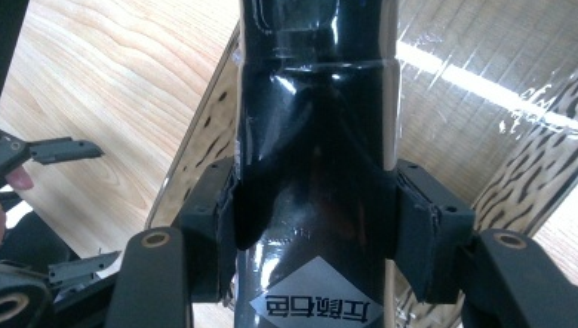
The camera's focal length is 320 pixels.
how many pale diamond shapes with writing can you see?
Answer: There is one pale diamond with writing.
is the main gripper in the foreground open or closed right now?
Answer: Closed on something
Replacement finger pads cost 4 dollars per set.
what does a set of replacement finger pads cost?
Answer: A set costs 4 dollars.
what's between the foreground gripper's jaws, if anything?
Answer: It's gripping a dark, glossy bottle-like item.
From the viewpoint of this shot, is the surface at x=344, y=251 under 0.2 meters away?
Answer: Yes
